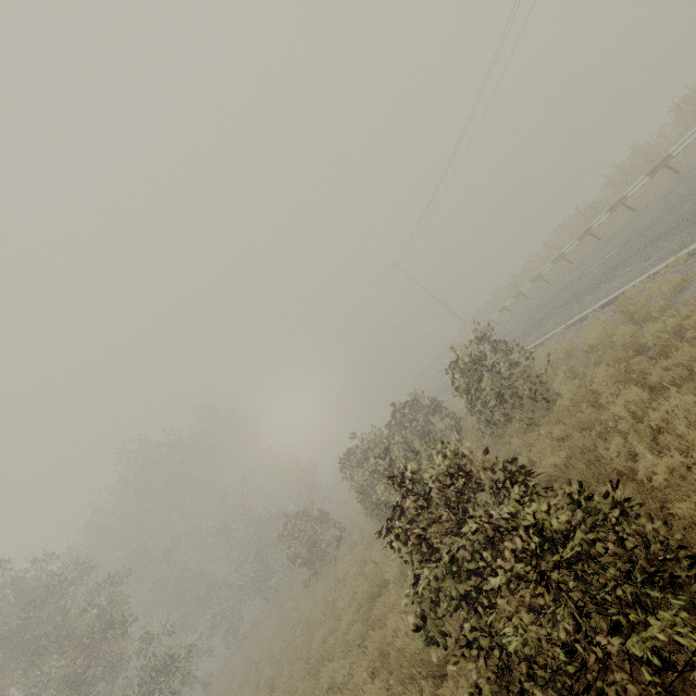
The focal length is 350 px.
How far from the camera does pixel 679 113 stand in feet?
51.6

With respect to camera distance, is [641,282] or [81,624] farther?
[81,624]

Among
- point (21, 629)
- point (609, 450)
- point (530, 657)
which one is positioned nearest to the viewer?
point (530, 657)

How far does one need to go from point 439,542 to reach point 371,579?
23.4 ft

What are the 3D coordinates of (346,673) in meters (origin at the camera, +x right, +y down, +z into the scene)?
(-0.04, 8.14, 8.70)

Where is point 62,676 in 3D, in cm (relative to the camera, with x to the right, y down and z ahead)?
(-925, 1066, 1128)

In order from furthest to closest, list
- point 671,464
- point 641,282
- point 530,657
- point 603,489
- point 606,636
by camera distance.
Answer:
point 641,282, point 603,489, point 671,464, point 530,657, point 606,636

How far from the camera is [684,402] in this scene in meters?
5.45

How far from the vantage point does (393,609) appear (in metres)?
8.59

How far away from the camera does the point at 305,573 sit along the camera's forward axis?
22.9 metres

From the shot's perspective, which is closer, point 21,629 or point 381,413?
point 21,629

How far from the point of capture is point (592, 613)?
336 cm

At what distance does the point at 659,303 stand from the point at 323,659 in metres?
13.1

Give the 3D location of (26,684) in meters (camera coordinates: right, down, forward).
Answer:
(-9.90, 10.37, 10.72)

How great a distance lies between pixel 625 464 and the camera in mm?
5566

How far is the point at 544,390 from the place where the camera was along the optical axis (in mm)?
10500

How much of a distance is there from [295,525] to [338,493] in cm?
2200

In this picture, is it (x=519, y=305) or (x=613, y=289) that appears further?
(x=519, y=305)

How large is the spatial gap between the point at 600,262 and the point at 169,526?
106ft

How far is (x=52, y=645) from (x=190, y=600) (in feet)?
44.3

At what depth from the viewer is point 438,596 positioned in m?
4.41

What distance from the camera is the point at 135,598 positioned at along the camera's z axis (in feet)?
78.2
